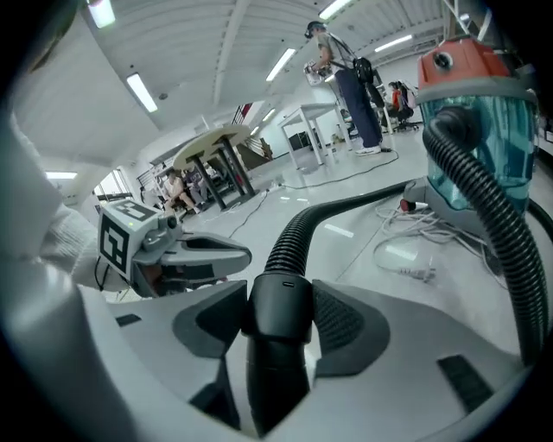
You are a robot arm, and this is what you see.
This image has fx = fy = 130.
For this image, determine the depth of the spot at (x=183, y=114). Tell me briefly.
Roughly 2913 mm from the viewpoint.
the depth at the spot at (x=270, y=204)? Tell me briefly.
988 mm from the camera.
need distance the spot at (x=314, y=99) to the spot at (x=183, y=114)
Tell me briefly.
Around 4710 mm, point to point.
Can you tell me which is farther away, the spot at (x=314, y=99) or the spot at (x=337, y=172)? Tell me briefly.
The spot at (x=314, y=99).
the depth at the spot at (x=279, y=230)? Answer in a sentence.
It's about 599 mm away.
